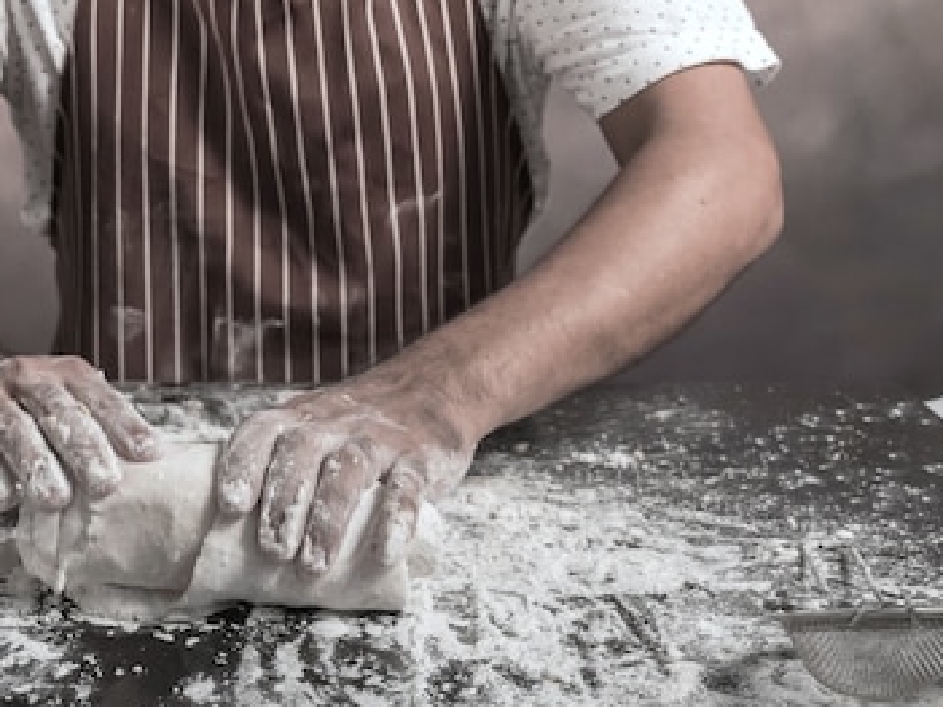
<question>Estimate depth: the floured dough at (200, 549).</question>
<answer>118.6cm.</answer>
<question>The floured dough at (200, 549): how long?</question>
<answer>19.9cm.</answer>
